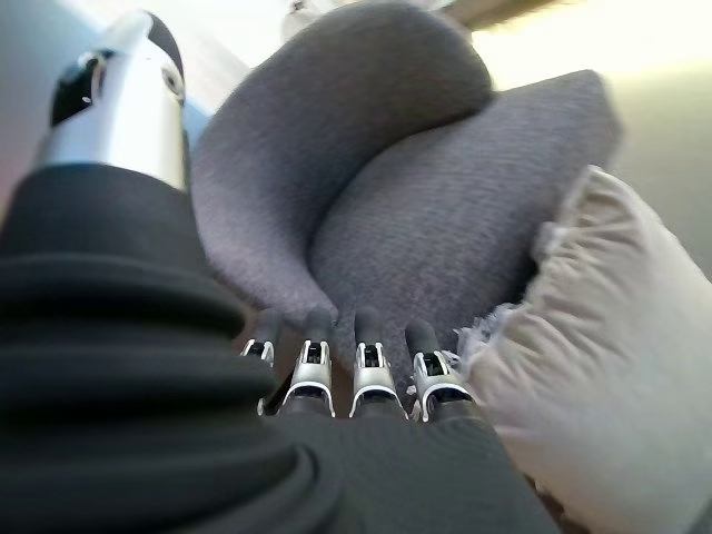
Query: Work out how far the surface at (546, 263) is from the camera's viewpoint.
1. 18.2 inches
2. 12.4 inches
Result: 1
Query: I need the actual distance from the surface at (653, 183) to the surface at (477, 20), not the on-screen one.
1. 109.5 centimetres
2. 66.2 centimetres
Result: 1
